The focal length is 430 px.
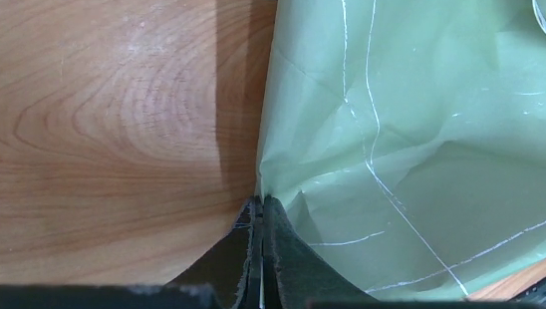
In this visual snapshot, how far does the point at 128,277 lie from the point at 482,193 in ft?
0.451

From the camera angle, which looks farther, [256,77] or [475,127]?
[475,127]

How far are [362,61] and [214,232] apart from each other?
79mm

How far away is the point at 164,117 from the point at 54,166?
0.033 metres

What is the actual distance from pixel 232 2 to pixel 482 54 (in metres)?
0.119

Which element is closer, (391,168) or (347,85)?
(347,85)

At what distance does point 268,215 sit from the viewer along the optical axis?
0.402 ft

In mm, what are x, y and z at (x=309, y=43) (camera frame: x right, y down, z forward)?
(11, -35, 137)

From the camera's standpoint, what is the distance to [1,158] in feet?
0.344

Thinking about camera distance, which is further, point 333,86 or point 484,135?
point 484,135

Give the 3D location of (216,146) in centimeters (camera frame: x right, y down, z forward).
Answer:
(-1.8, -0.3, 13.8)

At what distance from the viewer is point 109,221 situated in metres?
0.125

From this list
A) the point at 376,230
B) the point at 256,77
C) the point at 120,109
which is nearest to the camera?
the point at 120,109

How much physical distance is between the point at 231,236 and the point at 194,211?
1.51 inches

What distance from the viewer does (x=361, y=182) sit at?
0.167m

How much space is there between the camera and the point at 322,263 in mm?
90

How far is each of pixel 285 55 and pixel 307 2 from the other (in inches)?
0.68

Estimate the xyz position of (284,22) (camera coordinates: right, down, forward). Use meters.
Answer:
(0.004, -0.041, 0.135)

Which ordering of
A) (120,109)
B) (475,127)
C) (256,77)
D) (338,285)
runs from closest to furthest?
1. (338,285)
2. (120,109)
3. (256,77)
4. (475,127)

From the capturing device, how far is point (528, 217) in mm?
167

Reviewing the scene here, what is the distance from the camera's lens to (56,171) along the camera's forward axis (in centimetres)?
11.3

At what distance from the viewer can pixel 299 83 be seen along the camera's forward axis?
139 millimetres

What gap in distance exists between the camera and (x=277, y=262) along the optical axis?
89 millimetres
